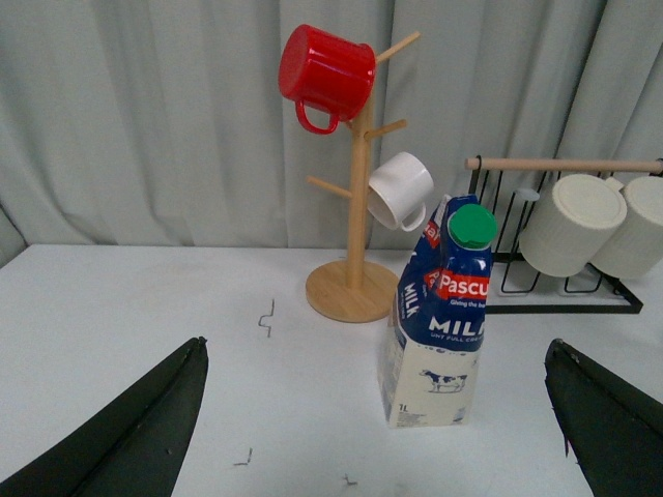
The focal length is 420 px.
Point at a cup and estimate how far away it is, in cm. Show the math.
Position in the image: (401, 183)
Opposite edges: (376, 218), (426, 168)
Span in pixels = sqrt((426 - 376)^2 + (218 - 168)^2) = 71 px
Physical span ≈ 8.2 cm
Depth = focal length * physical span / span in pixels = 420 * 8.2 / 71 = 48.5 cm
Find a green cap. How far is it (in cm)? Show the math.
Position in the image: (472, 225)
Opposite edges: (457, 210), (489, 243)
Span in pixels = sqrt((489 - 457)^2 + (243 - 210)^2) = 46 px
Physical span ≈ 3.1 cm
Depth = focal length * physical span / span in pixels = 420 * 3.1 / 46 = 28.3 cm
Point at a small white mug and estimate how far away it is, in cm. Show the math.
Position in the image: (574, 220)
Opposite edges: (533, 266), (609, 178)
Span in pixels = sqrt((609 - 533)^2 + (266 - 178)^2) = 116 px
Physical span ≈ 12.5 cm
Depth = focal length * physical span / span in pixels = 420 * 12.5 / 116 = 45.3 cm
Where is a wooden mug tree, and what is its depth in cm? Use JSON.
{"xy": [350, 290], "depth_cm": 53.4}
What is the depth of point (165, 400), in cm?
7.8
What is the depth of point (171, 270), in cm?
59.0
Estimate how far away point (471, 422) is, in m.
0.382
